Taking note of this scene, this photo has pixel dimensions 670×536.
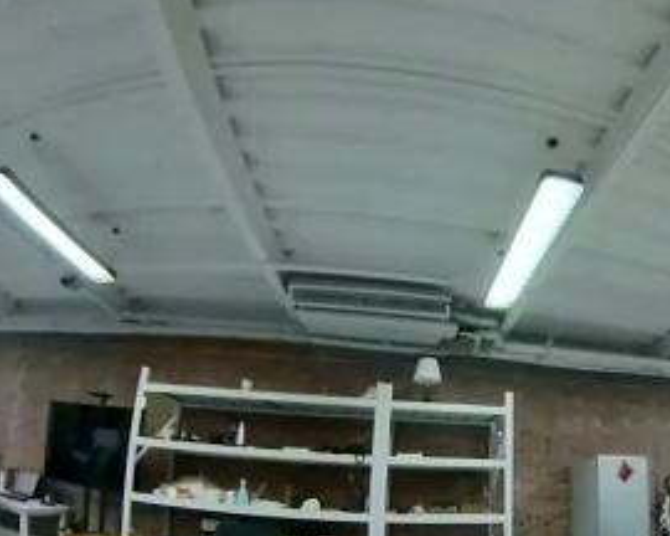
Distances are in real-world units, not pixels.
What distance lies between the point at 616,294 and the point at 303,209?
249.2 cm

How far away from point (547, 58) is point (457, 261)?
1622 millimetres

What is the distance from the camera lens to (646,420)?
267.7cm

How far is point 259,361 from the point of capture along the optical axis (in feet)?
11.841

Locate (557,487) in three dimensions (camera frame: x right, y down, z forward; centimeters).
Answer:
(190.6, 194.4, 255.2)

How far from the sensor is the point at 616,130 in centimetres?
141.8

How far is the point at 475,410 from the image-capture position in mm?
2516

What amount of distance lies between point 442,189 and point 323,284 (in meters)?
1.195

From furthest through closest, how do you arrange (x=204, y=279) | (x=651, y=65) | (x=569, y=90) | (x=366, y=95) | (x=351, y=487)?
(x=204, y=279), (x=351, y=487), (x=366, y=95), (x=569, y=90), (x=651, y=65)

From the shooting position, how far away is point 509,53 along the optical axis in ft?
4.721

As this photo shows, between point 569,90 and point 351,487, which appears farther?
point 351,487

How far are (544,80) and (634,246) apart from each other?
1397mm

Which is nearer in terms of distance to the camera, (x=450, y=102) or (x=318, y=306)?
(x=450, y=102)

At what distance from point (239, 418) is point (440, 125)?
280.0cm

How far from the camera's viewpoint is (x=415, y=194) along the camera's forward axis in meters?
2.292

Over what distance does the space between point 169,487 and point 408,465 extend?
1.813 metres

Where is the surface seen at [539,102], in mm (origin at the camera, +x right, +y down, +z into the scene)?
(827, -802, 1561)

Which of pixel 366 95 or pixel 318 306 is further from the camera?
pixel 318 306

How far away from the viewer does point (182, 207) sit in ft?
9.100

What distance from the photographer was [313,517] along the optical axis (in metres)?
2.333

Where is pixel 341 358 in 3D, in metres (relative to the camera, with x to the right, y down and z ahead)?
(0.032, 0.809, 3.493)

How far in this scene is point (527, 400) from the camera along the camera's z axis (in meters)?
3.041

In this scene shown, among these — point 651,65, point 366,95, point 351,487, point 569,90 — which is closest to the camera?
point 651,65
